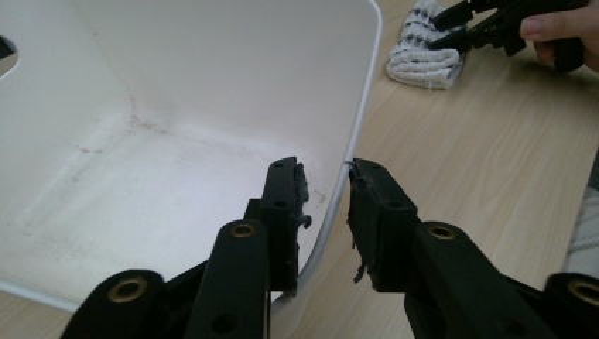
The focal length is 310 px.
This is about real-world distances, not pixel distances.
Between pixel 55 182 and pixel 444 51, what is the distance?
0.384m

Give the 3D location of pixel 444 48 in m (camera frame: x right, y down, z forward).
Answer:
(0.154, -0.129, 0.324)

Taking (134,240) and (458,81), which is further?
(458,81)

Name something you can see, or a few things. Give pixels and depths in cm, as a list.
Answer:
- bin (177, 127): 28.9 cm

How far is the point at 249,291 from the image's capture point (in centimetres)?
5.5

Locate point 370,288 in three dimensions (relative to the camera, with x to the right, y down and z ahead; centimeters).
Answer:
(5.1, 8.5, 21.8)

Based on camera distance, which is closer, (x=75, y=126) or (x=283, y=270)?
(x=283, y=270)

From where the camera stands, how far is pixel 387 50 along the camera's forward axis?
0.378m

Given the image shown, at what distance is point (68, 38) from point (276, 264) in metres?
0.267

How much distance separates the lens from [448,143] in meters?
0.293

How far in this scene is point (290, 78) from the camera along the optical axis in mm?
229

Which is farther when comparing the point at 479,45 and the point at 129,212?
the point at 479,45

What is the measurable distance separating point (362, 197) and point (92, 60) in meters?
0.270

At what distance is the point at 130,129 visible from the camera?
29.0cm

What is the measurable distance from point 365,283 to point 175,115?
22.1 centimetres

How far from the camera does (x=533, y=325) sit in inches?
1.86

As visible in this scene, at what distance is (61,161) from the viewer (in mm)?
262

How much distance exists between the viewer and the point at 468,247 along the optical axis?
0.065 meters
